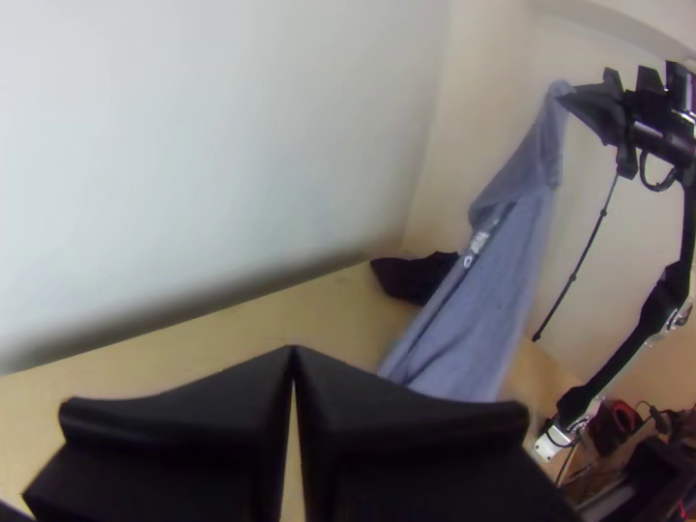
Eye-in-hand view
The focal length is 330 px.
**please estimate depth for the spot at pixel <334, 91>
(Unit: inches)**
It's roughly 31.9 in from the lens.

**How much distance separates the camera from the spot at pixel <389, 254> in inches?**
Looks like 56.2 in.

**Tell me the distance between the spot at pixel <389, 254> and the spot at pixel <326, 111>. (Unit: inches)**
Straight line: 29.1 in.

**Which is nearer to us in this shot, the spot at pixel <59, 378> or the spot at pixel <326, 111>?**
The spot at pixel <59, 378>, it seems.

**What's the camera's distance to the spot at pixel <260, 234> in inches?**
Roughly 34.9 in from the viewpoint.

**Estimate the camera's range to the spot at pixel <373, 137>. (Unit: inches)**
That's 39.6 in.

